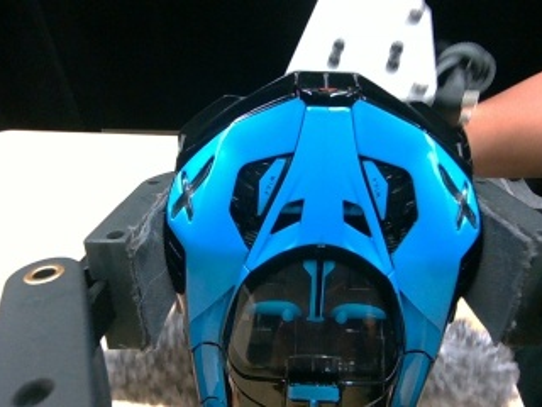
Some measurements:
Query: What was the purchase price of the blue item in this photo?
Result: The photo cannot show that
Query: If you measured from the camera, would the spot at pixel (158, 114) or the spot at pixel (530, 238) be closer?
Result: The spot at pixel (530, 238).
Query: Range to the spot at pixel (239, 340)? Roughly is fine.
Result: 0.08 m.
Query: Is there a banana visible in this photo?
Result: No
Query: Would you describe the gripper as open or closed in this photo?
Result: Closed around an object
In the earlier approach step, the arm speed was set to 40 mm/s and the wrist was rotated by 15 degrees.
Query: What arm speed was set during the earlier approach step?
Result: The arm speed was set to 40 mm/s.
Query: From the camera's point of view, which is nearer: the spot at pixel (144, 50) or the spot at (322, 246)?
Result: The spot at (322, 246).
